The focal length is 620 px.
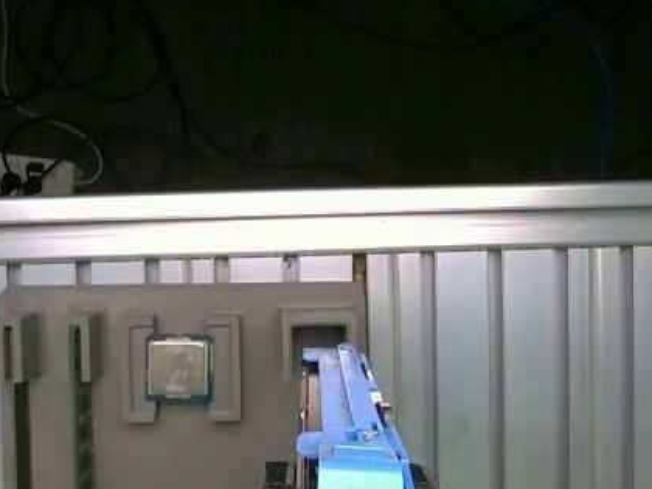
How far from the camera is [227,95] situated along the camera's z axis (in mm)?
1174

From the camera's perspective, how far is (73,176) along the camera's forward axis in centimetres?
116.2

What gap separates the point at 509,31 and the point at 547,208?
0.953 m

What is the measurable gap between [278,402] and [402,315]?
0.088m

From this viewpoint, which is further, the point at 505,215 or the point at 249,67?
the point at 249,67

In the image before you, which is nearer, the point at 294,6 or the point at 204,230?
the point at 204,230

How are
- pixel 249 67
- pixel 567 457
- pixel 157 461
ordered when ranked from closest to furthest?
pixel 157 461 < pixel 567 457 < pixel 249 67

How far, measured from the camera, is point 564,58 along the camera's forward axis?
120.8cm

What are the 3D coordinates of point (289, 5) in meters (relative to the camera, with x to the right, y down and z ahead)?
(-0.070, -0.457, 1.176)

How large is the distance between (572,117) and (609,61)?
133 millimetres

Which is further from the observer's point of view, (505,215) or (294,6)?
(294,6)

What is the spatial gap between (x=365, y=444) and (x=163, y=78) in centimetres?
113.3

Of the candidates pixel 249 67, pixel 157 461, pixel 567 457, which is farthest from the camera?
pixel 249 67

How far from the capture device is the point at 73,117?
1164 mm

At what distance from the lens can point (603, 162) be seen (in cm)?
121.7

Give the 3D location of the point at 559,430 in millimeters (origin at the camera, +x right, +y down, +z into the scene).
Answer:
(140, 112, 368)

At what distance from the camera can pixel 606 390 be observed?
0.369m

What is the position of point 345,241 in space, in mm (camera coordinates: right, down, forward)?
(11, -2, 358)

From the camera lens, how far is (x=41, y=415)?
0.342 m

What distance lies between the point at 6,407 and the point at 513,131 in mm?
1074

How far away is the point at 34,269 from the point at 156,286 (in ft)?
0.235

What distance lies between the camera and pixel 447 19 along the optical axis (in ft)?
3.918

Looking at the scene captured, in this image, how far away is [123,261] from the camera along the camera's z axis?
35.1 centimetres
